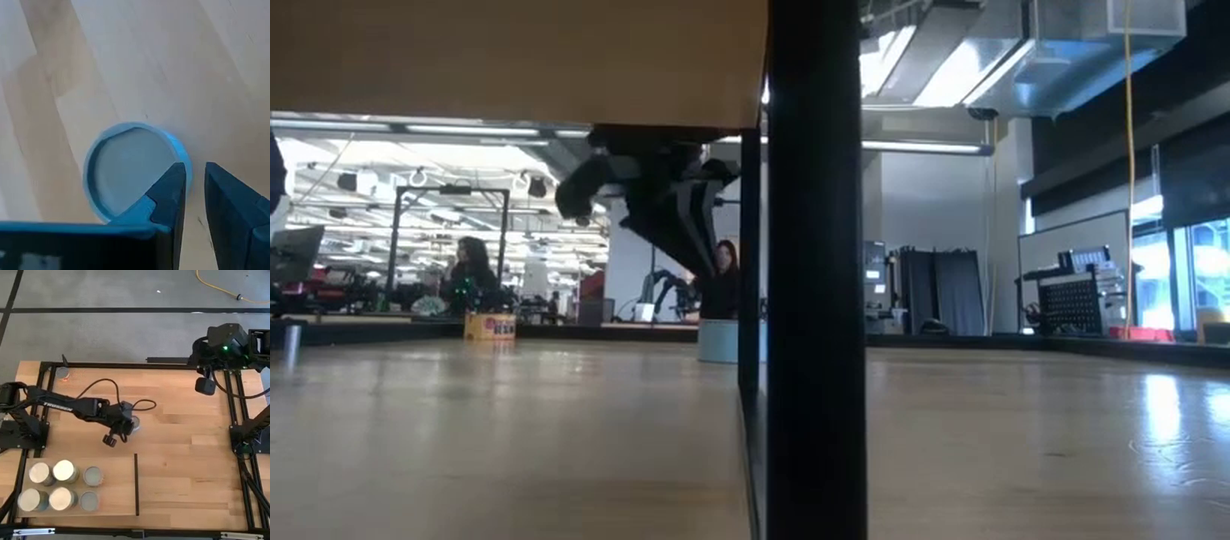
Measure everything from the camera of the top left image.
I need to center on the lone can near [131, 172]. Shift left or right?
left
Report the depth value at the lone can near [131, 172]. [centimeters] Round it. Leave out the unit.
16
